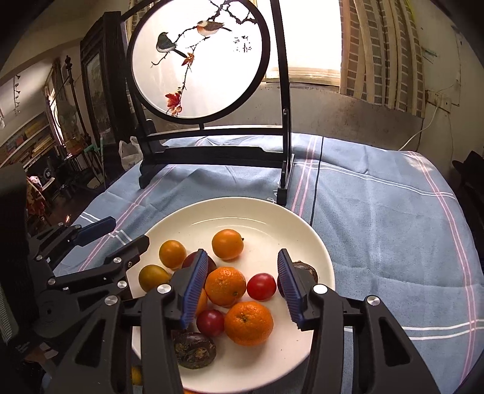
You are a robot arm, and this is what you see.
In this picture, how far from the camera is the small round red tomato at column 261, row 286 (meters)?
0.176 meters.
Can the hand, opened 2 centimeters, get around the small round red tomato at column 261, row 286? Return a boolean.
False
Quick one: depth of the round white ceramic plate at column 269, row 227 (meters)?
0.255 meters.
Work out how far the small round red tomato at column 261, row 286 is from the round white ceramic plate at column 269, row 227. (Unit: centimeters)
9.6 centimeters.
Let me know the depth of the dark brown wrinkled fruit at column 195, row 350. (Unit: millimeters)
122 millimeters.
